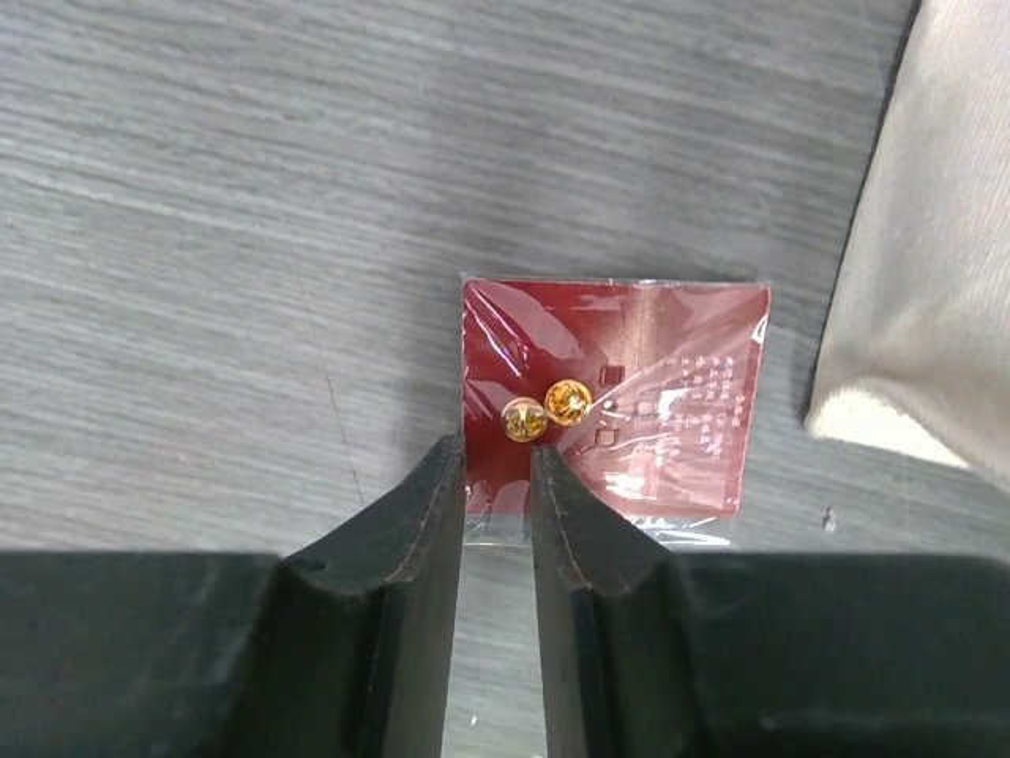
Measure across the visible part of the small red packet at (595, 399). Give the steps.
Actual size ≈ 6.8 cm
Edges: (462, 397), (751, 402)
Size in pixels = √((751 - 462)² + (402 - 397)²) = 289 px
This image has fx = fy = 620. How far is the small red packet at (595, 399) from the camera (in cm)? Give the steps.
Distance = focal length × actual size / size in pixels = 620 × 6.8 / 289 = 14.6 cm
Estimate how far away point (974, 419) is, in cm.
10.4
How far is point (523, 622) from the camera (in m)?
0.16
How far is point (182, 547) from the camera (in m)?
0.16
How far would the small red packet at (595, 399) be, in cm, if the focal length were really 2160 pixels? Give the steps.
Distance = focal length × actual size / size in pixels = 2160 × 6.8 / 289 = 50.8 cm
